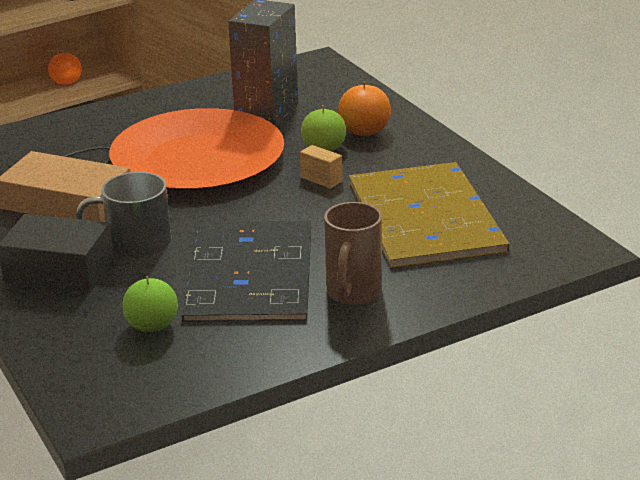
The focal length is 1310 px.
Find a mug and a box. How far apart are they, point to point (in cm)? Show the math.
Mug: at (353, 252), depth ~ 156.4 cm
Box: at (56, 252), depth ~ 162.0 cm
Difference in the image plane ~ 36.5 cm
Depth difference = 162.0 - 156.4 = 5.6 cm
Straight-line distance = sqrt(difference in the image plane**2 + depth difference**2) = sqrt(36.5**2 + 5.6**2) = 36.9 cm
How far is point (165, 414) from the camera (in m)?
1.43
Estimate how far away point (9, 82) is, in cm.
300.0
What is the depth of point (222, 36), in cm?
270.7
